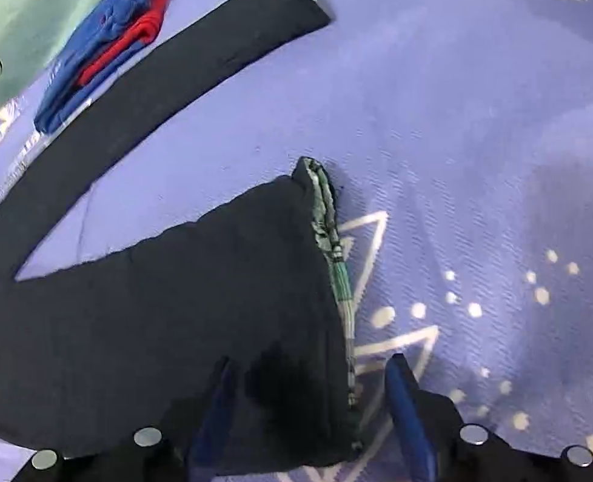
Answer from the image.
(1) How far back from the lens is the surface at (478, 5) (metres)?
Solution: 0.184 metres
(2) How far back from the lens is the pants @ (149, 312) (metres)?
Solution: 0.184 metres
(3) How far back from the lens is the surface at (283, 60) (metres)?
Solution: 0.240 metres
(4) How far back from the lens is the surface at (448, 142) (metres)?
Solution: 0.152 metres
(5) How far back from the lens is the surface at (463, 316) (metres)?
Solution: 0.117 metres
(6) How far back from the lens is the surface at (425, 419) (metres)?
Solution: 0.081 metres
